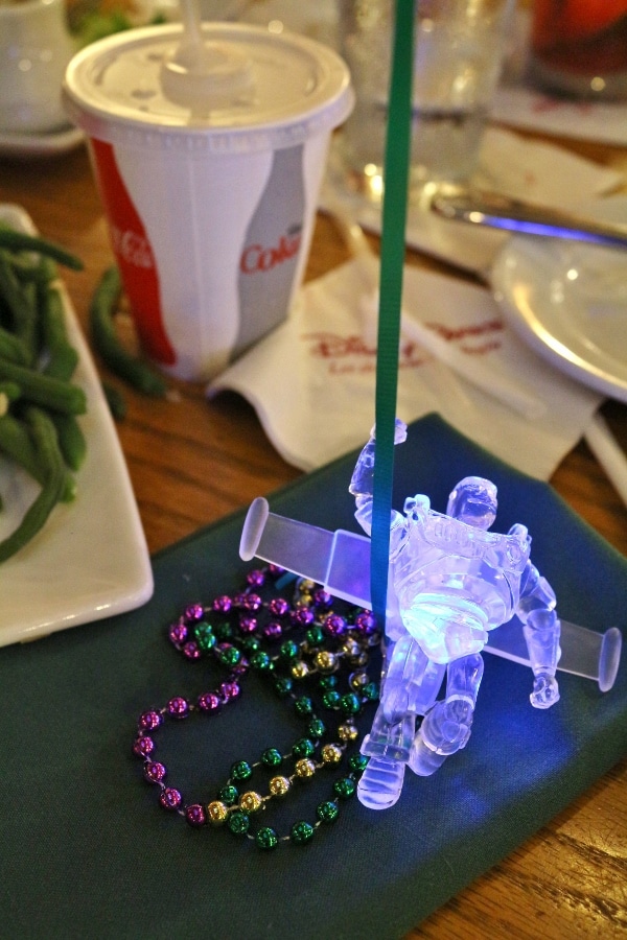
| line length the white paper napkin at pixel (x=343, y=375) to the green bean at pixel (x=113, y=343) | 7.8 cm. |
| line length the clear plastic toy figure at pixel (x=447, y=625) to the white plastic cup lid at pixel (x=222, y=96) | 17.5 cm. |
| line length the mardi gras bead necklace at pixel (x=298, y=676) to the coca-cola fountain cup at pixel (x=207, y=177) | 14.7 cm. |
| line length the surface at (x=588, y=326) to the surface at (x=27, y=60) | 24.1 cm. |
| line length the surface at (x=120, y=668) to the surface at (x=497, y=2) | 30.3 cm. |
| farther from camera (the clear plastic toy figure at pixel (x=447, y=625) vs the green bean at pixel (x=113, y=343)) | The green bean. |
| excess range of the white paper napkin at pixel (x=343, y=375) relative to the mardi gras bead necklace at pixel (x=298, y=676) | 10.0 cm. |
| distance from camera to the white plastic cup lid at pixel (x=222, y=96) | 36.2 cm. |
